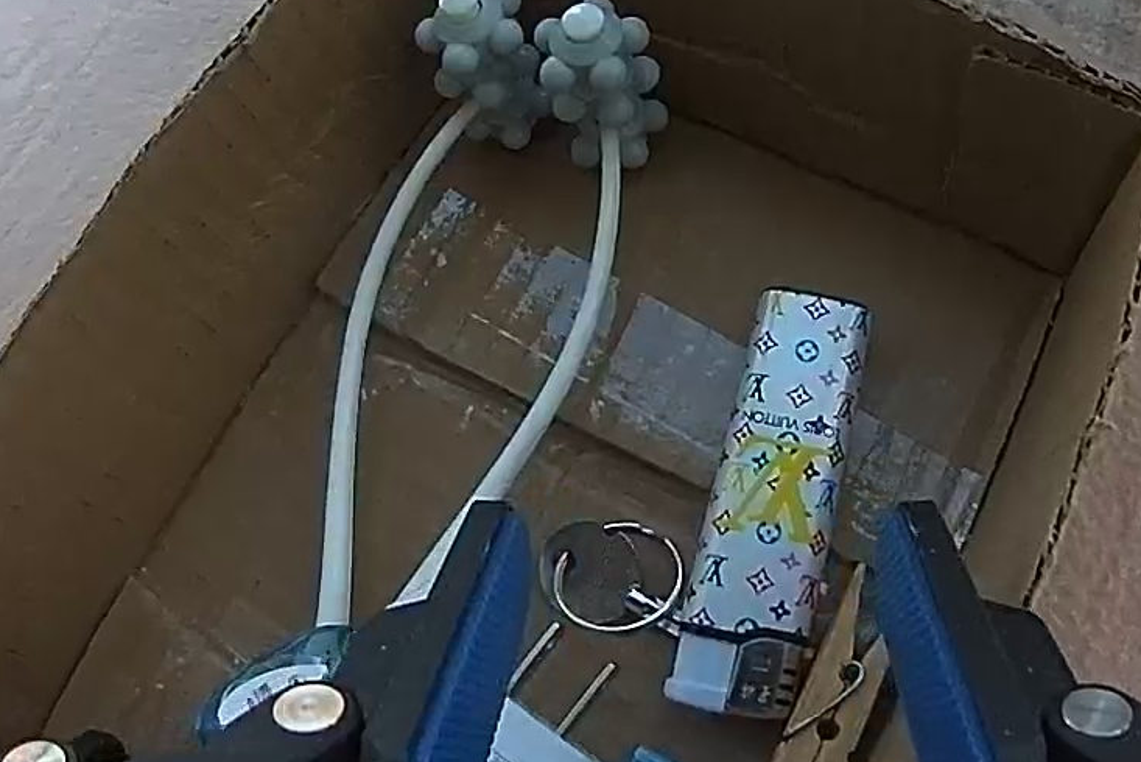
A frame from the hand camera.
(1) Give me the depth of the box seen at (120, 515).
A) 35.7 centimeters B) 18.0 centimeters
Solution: B
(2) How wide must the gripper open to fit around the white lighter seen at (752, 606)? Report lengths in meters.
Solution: 0.023 meters
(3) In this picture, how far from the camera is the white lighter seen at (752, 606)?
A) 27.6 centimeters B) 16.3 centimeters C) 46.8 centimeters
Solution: B
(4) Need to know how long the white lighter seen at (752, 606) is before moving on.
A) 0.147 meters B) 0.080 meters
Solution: B
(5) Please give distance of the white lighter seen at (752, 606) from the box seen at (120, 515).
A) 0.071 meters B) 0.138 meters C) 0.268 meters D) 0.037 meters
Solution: B
